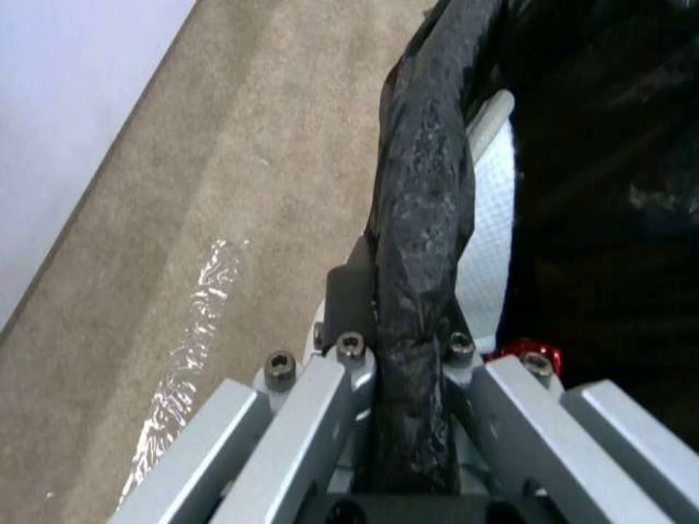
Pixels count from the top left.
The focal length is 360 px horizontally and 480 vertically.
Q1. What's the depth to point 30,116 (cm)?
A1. Roughly 40.9 cm from the viewpoint.

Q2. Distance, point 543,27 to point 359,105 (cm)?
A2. My estimate is 60.1 cm.

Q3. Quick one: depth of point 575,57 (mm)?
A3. It's roughly 157 mm from the lens.

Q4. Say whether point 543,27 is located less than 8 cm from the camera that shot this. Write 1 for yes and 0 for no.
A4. 0

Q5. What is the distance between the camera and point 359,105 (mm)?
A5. I'd estimate 725 mm.

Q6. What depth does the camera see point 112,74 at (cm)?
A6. Approximately 52.4 cm.

